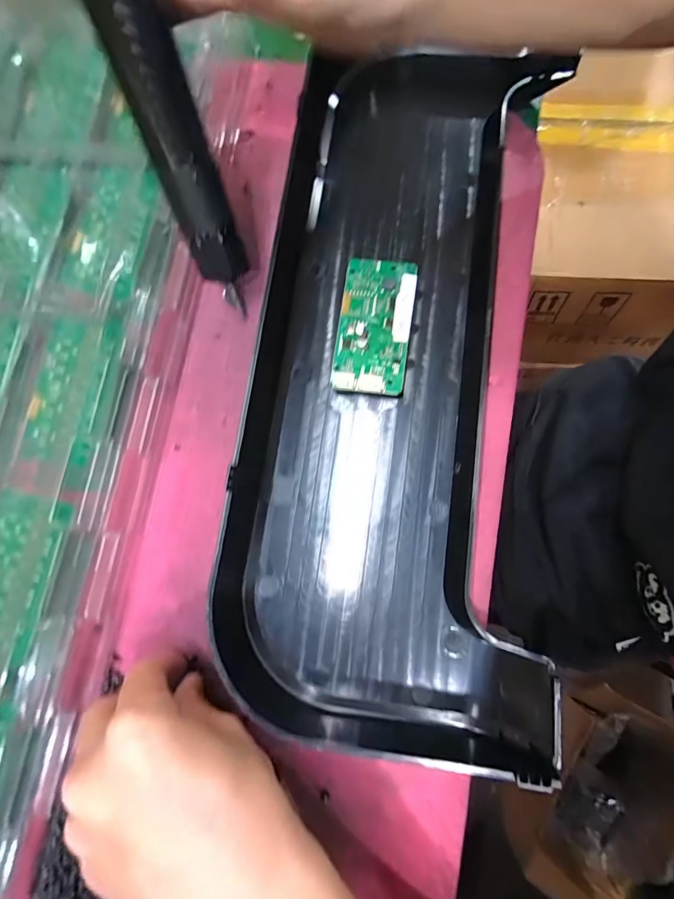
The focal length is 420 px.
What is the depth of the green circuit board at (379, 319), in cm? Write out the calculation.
Endpoints: (383, 260), (365, 394)
Physical size ≈ 9.1 cm
Size in pixels = √((383 - 365)² + (394 - 260)²) = 135 px
Depth = focal length · physical size / size in pixels = 420 · 9.1 / 135 = 28.3 cm
